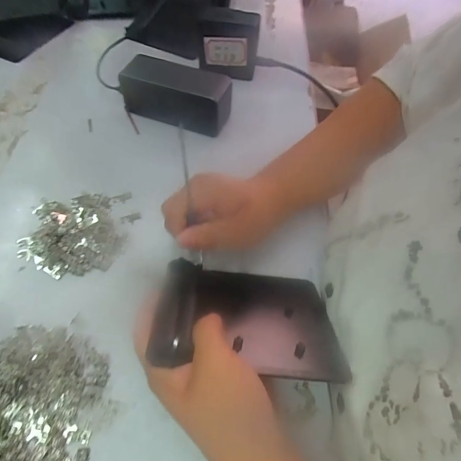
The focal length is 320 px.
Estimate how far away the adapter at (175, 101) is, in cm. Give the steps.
Opposite edges: (118, 77), (231, 109)
Physical size ~ 14.4 cm
Size in the image = sqrt((231 - 118)**2 + (109 - 77)**2) = 117 px
Distance = focal length * physical size / size in the image = 320 * 14.4 / 117 = 39.4 cm
